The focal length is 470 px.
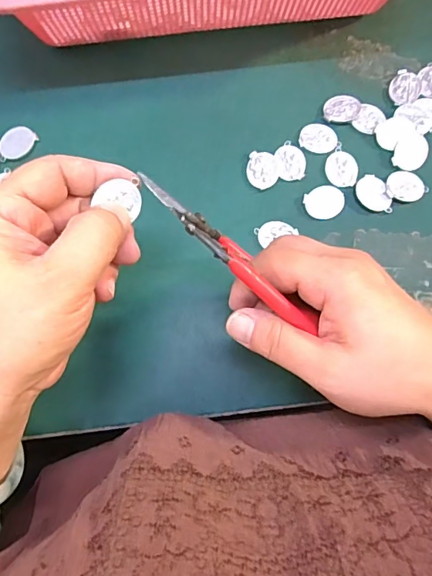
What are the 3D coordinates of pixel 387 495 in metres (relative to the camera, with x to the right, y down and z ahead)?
(0.070, 0.084, 0.195)

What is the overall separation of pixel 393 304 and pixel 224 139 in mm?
170

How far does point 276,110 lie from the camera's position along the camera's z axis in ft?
1.050

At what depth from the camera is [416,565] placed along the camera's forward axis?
162 millimetres

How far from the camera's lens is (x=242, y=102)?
0.322 meters

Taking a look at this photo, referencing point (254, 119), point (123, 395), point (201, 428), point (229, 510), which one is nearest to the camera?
point (229, 510)

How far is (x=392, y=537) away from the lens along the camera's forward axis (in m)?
0.174

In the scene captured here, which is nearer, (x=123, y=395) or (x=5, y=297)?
(x=5, y=297)

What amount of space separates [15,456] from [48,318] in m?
0.098

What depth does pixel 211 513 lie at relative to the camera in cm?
19.1

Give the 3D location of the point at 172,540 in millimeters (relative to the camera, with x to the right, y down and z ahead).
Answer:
(-16, 91, 174)

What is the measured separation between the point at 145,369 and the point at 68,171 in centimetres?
13.5

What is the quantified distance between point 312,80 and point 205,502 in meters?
0.276

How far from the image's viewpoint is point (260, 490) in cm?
20.8

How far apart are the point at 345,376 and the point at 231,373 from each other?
0.313 ft

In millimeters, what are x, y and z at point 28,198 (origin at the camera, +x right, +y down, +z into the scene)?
(-79, -38, 196)

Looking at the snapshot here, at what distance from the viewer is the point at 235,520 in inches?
7.57

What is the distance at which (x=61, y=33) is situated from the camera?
1.022 feet

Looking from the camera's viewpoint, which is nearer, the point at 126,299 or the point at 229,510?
the point at 229,510

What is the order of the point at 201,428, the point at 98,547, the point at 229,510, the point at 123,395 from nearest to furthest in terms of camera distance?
the point at 98,547, the point at 229,510, the point at 201,428, the point at 123,395

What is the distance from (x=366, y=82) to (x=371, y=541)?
0.284 m

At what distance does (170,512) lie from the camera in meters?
0.185

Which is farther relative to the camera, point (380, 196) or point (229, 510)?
point (380, 196)
